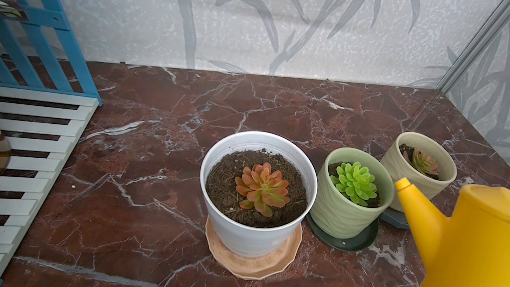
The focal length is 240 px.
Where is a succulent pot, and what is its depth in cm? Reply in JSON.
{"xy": [338, 216], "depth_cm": 32.6}
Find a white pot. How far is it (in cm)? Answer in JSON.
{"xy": [251, 241], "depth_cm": 24.1}
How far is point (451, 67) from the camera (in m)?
0.773
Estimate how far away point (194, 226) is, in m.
0.336
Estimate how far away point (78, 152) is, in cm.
36.2
